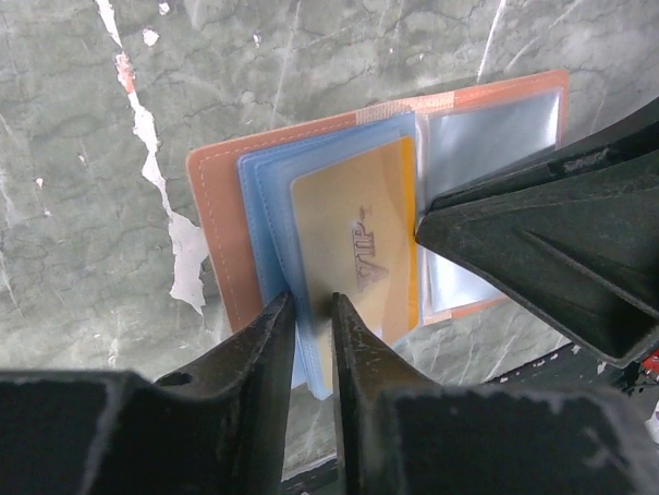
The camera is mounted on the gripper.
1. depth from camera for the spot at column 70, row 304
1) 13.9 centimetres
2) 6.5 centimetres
1
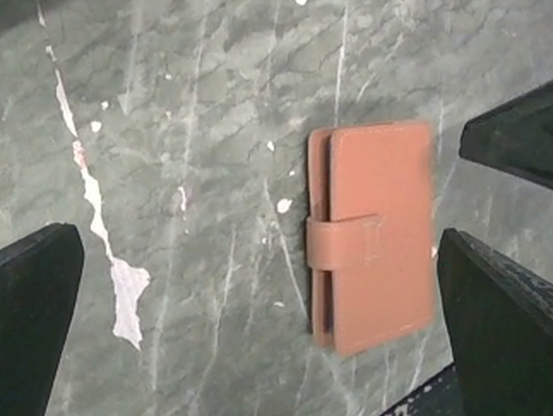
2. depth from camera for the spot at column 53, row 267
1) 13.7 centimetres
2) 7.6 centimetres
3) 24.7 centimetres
1
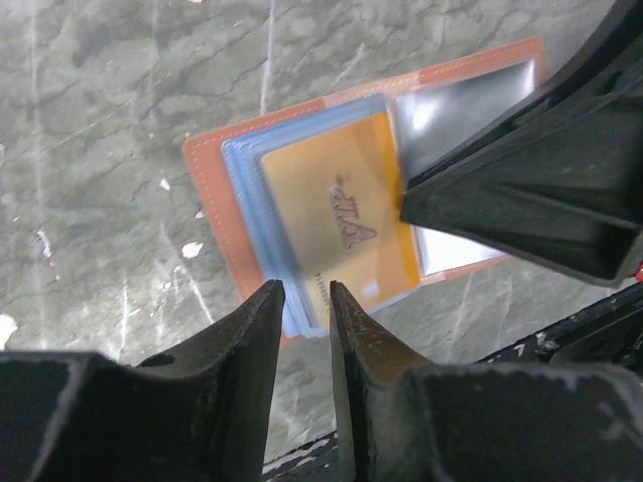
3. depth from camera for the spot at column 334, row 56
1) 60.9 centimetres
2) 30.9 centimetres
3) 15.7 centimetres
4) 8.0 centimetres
3
